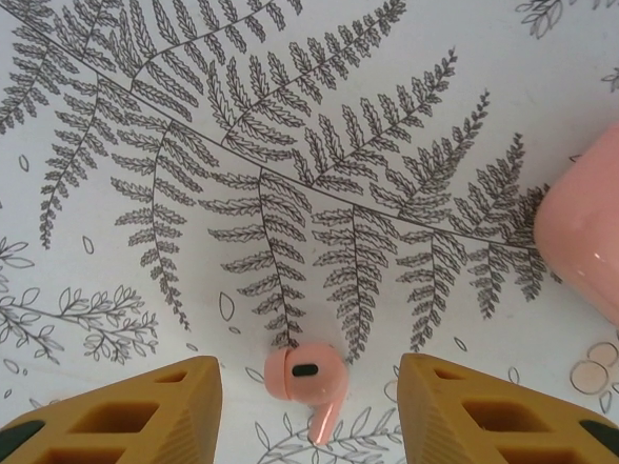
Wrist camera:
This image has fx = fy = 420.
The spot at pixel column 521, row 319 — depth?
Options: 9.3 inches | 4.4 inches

4.4 inches

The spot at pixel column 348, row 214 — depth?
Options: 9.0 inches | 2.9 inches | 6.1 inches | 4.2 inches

4.2 inches

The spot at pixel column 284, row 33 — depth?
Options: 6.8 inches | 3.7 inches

3.7 inches

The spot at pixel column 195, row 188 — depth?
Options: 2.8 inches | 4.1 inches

4.1 inches

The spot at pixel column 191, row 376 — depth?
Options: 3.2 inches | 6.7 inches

3.2 inches

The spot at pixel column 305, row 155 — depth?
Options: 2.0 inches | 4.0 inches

4.0 inches

